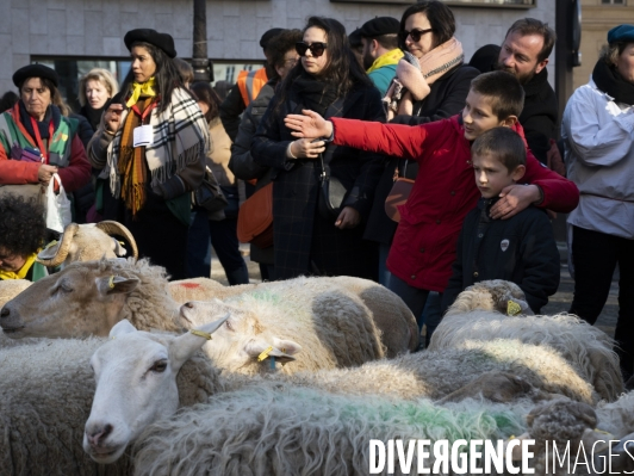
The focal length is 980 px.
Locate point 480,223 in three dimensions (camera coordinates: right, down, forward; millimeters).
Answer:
(834, -73, 4992)

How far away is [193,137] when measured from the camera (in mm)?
6610

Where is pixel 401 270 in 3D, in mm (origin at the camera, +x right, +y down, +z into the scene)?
(469, 180, 5478)

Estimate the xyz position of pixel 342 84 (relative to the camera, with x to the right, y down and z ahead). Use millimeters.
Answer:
(160, -959, 6120)

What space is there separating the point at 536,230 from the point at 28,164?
4.02 m

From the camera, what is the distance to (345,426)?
9.35 ft

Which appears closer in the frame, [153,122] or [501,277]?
[501,277]

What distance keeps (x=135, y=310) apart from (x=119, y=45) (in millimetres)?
15911

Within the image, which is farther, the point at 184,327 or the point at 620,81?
the point at 620,81

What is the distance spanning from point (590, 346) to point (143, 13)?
56.0ft

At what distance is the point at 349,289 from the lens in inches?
217

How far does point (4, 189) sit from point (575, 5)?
6.56 meters

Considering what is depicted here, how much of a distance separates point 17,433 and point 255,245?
3.64 metres

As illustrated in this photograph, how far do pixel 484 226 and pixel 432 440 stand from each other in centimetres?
236

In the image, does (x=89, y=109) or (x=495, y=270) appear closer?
(x=495, y=270)

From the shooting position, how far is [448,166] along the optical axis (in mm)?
5336

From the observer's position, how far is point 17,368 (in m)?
3.55

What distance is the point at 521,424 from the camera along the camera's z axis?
286cm

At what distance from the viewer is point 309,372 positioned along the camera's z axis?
12.5 ft

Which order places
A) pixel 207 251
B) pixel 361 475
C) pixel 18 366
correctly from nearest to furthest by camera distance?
pixel 361 475, pixel 18 366, pixel 207 251

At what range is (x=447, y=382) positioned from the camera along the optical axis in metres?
3.69

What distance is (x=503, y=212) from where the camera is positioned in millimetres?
4871

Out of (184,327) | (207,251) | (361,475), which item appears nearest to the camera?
(361,475)
